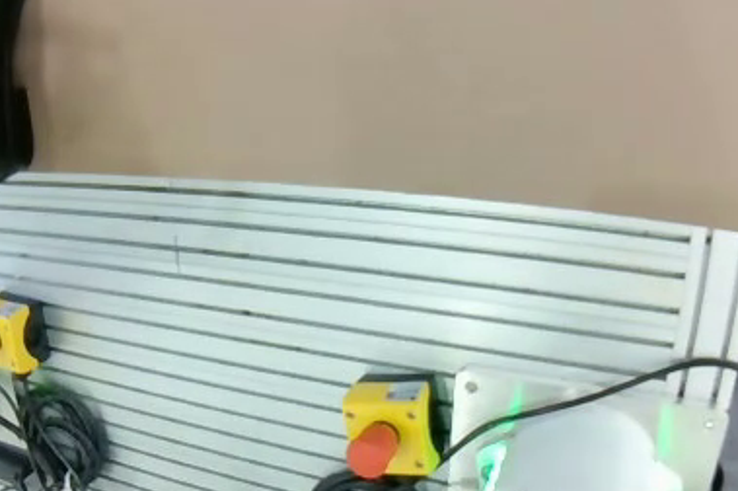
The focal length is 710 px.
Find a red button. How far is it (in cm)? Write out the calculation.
Position in the image: (370, 454)
Endpoints: (353, 471), (395, 429)
Apparent span = sqrt((395 - 353)^2 + (471 - 429)^2) = 59 px
Real span: about 4.9 cm
Distance = focal length * real span / apparent span = 710 * 4.9 / 59 = 59.0 cm
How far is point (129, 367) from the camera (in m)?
0.799
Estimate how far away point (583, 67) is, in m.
0.355
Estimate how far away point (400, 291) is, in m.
0.612
